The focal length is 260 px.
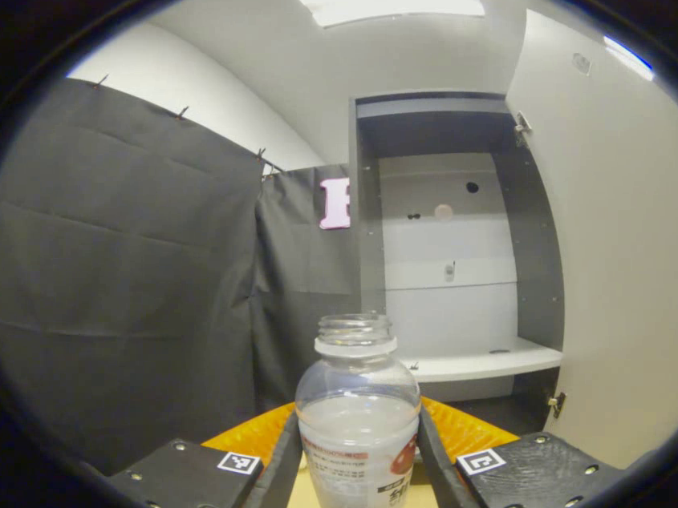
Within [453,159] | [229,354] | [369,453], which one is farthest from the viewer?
[229,354]

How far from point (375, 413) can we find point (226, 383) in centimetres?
93.4

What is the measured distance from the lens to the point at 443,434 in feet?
0.300

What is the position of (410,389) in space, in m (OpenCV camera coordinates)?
(0.036, 0.080, 0.111)

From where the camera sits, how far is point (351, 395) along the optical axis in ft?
0.351

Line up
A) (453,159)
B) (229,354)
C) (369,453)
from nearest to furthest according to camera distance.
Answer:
(369,453)
(453,159)
(229,354)

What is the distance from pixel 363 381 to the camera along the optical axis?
112mm

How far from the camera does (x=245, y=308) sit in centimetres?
95.5

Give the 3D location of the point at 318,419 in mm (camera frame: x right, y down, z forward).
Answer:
(-12, 91, 101)

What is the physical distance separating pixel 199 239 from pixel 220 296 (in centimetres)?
25.9

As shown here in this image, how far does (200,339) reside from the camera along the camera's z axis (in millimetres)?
770

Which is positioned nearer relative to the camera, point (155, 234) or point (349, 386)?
point (349, 386)

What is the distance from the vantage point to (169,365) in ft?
2.075

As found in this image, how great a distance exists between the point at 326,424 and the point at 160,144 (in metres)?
1.124

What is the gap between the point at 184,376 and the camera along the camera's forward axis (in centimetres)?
65.7

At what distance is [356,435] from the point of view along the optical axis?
92mm

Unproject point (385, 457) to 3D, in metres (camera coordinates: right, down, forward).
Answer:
(0.021, 0.116, 0.088)

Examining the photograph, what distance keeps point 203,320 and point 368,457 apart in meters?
0.895

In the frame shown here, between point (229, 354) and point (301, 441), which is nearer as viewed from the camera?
point (301, 441)

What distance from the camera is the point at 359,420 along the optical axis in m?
0.098

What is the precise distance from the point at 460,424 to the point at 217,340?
0.929 m

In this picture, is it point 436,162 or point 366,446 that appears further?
point 436,162

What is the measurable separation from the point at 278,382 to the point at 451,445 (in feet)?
2.914
